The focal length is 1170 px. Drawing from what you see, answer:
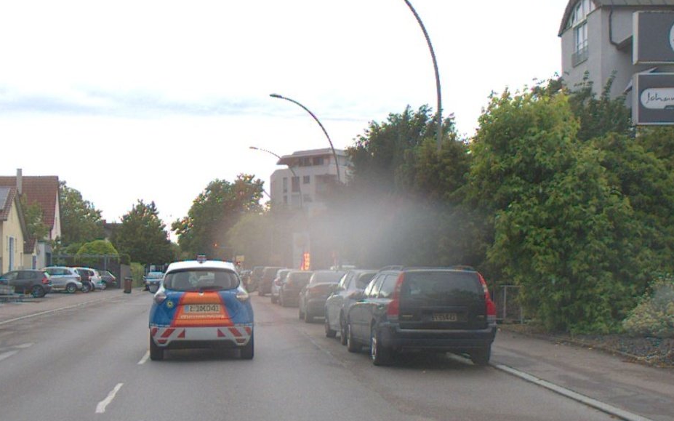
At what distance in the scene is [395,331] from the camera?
1744cm

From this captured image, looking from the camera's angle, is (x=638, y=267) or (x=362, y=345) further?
(x=638, y=267)

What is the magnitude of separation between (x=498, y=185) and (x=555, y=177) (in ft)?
3.73

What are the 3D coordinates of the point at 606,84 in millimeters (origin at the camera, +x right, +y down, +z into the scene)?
(10750, -4780, 48272)

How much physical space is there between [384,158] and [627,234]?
2288 cm

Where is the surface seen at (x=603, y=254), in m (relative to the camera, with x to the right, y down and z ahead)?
(5.07, 0.81, 22.79)

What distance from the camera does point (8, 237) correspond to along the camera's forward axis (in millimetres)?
73701

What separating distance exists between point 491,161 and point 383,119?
24.4m

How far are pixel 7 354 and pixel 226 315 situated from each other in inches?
192

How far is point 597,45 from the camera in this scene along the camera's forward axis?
160 ft

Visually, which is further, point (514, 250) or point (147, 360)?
point (514, 250)

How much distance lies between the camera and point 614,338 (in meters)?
20.3

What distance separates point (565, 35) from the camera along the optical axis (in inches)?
2089

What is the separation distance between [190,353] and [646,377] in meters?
6.81

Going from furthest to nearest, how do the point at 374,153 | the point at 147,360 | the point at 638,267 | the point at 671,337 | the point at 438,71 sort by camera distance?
1. the point at 374,153
2. the point at 438,71
3. the point at 638,267
4. the point at 671,337
5. the point at 147,360

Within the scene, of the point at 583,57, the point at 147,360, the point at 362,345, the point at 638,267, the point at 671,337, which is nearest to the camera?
the point at 147,360

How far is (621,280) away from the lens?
2275 centimetres

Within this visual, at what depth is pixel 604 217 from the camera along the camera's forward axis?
75.2 ft

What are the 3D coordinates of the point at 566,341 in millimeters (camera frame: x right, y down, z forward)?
(4153, 2273, 21653)

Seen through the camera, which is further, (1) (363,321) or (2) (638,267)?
(2) (638,267)

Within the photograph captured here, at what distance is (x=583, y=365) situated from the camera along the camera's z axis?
17099 mm

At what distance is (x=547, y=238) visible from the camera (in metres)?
23.0

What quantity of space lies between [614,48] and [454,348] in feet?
106
